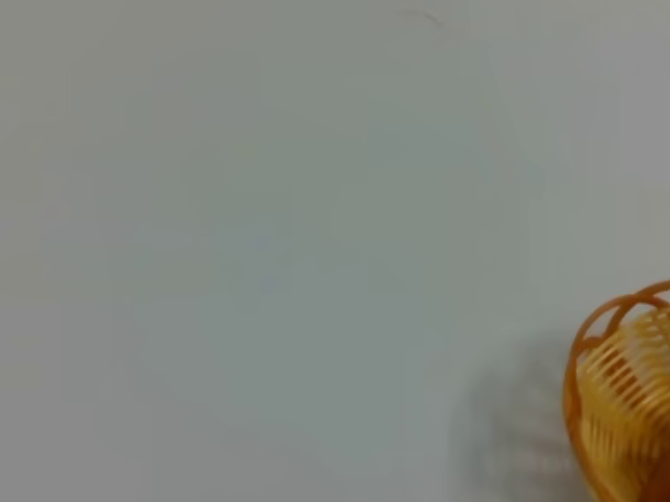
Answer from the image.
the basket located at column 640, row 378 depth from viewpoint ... 36.4 cm
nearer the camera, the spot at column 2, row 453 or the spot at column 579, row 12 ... the spot at column 2, row 453
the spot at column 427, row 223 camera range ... 45.3 cm
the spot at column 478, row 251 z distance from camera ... 44.0 cm
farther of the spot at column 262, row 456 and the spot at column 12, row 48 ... the spot at column 12, row 48
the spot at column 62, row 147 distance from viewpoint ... 50.8 cm
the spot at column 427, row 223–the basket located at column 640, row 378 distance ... 12.5 cm
